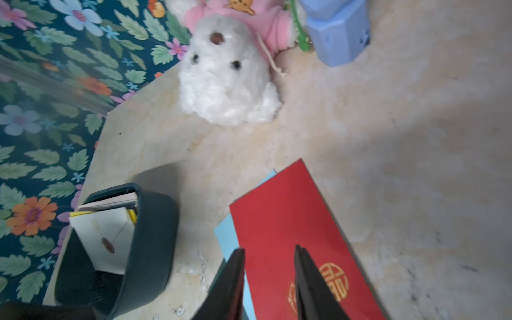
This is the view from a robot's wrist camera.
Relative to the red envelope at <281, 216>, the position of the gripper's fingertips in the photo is lower.
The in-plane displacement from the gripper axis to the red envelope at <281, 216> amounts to 20 millimeters to the right and 57 millimeters down.
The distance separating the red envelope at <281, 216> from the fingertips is 108 millimeters.
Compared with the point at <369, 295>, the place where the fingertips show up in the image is higher.
